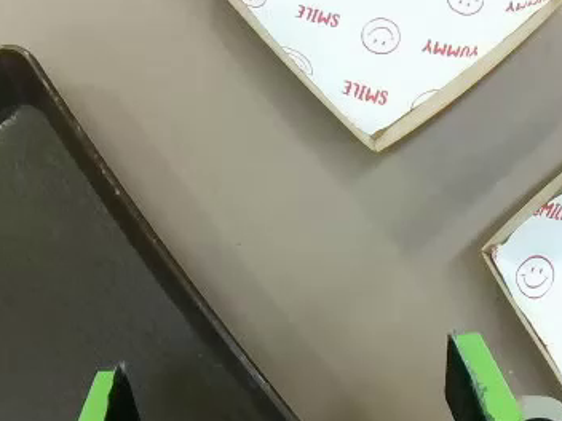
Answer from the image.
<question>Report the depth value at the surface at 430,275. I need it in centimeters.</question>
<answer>23.9 cm</answer>
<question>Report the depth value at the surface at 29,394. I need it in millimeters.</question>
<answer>254 mm</answer>
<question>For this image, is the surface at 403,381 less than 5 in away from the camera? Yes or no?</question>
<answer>no</answer>
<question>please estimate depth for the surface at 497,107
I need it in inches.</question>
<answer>9.5 in</answer>
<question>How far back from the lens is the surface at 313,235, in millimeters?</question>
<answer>247 mm</answer>
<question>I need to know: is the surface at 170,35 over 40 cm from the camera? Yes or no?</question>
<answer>no</answer>
